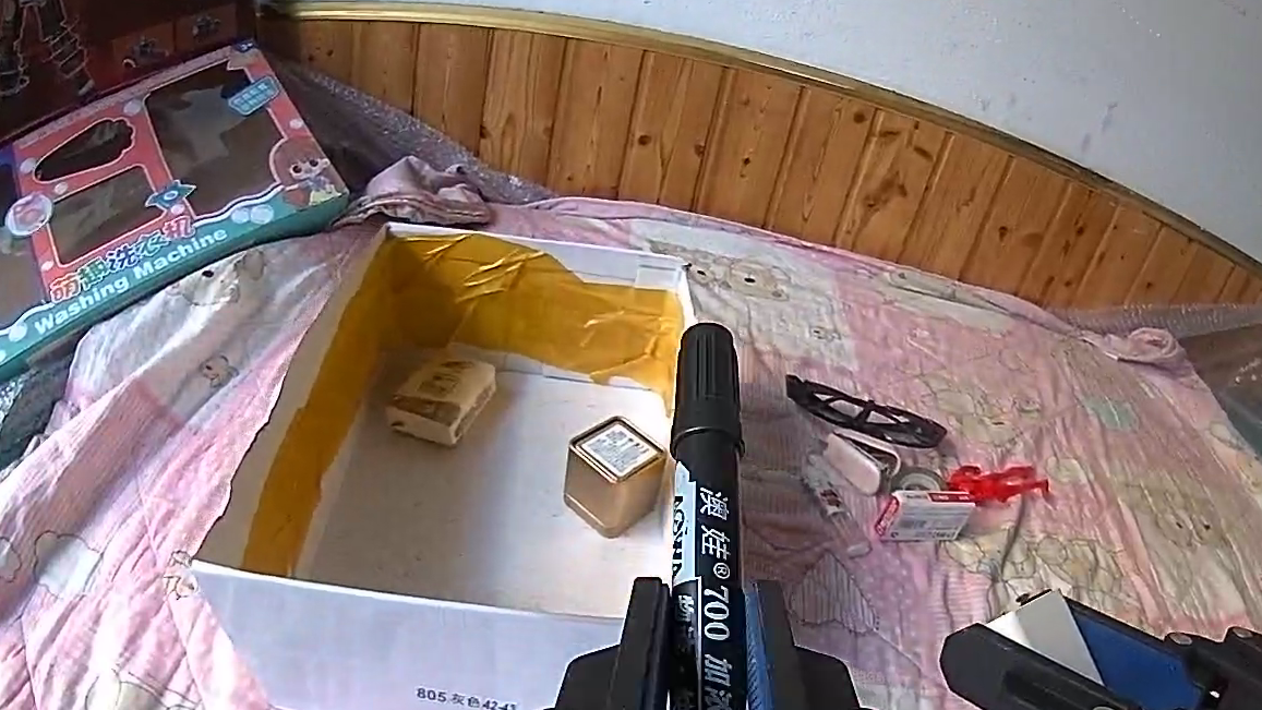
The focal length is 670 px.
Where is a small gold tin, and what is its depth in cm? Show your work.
Position in the image: (616, 465)
Opposite edges: (571, 439), (651, 508)
Size in the image = √((651 − 571)² + (508 − 439)²) = 106 px
Actual size ≈ 6.5 cm
Distance from the camera = focal length × actual size / size in the image = 670 × 6.5 / 106 = 41.1 cm
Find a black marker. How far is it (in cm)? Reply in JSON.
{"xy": [707, 617], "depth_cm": 11.5}
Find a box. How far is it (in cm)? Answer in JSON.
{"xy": [350, 592], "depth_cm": 21.6}
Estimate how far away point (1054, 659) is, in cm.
14.5
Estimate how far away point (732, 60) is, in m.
0.68
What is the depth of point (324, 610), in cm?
22.1
